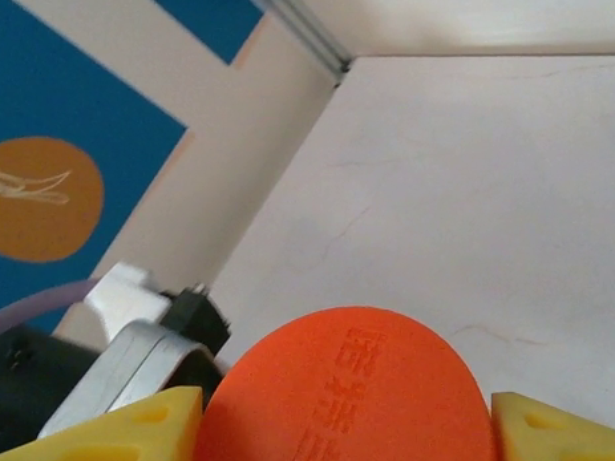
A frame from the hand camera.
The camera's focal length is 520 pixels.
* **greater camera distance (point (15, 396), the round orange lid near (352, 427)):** point (15, 396)
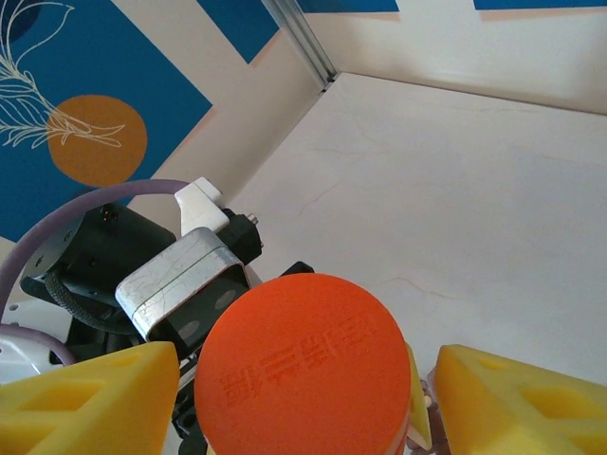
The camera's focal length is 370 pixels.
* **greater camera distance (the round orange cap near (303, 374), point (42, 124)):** point (42, 124)
